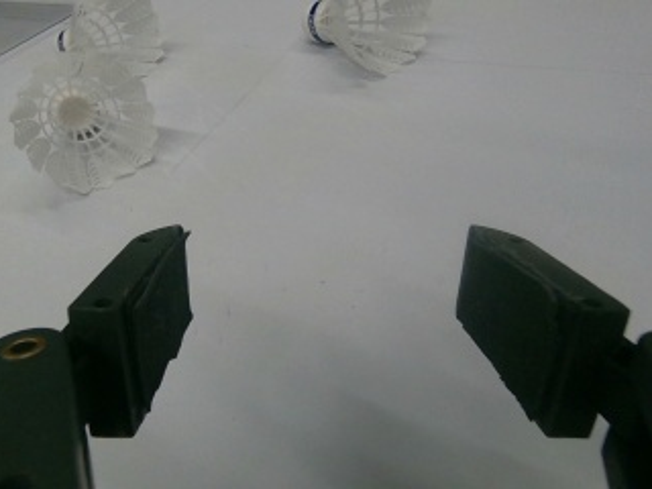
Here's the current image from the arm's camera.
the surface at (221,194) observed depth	201 mm
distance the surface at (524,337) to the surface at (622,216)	126 mm
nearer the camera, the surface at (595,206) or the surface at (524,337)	the surface at (524,337)
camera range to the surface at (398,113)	234 mm
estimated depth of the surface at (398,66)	267 mm
